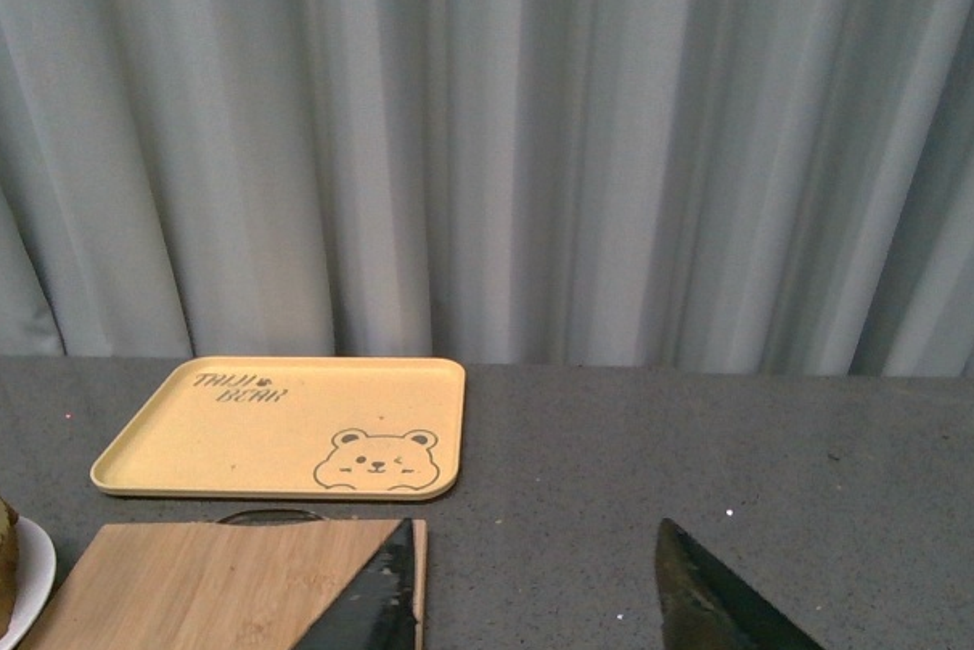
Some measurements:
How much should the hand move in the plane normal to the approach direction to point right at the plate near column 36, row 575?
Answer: Go 29.3cm to the left and 24.2cm down.
